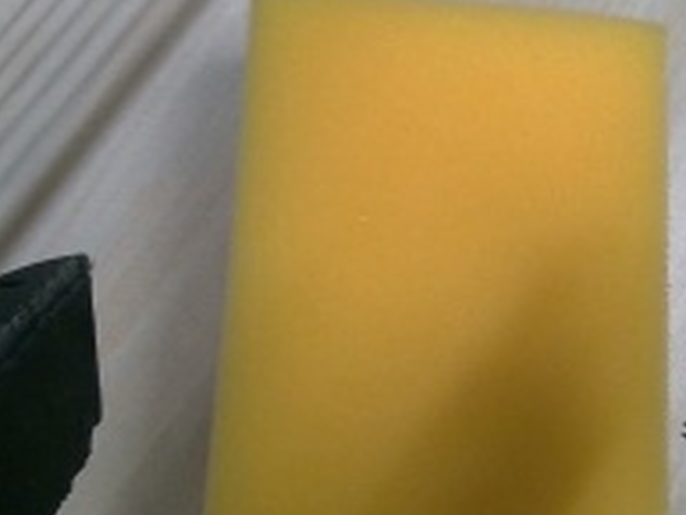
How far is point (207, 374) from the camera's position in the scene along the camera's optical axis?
14.2cm

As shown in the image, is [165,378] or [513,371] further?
[165,378]

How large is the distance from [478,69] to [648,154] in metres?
0.030

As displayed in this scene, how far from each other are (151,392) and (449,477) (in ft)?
0.192

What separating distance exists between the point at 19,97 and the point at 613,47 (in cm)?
10.8

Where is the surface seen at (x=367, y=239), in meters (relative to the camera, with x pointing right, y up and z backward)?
(0.004, 0.003, -0.116)

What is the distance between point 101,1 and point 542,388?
110 millimetres

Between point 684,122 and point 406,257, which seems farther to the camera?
point 684,122

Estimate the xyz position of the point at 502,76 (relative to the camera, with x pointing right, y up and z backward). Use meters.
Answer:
(0.025, 0.029, -0.121)

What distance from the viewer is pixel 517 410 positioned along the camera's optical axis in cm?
11.4

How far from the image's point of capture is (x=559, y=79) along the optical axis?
0.122m

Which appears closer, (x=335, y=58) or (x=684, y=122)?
(x=335, y=58)

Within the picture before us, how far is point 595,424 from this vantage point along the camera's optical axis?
115 mm

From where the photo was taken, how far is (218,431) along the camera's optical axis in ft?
0.366

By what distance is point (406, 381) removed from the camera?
113 mm

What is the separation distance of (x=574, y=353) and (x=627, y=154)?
33 millimetres

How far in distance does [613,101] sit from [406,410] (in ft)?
0.192

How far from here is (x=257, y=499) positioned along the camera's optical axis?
11.0 centimetres

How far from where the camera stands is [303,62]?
119mm

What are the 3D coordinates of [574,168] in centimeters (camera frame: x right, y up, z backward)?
(3.6, 1.4, -12.0)

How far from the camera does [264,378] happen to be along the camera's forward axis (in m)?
0.112
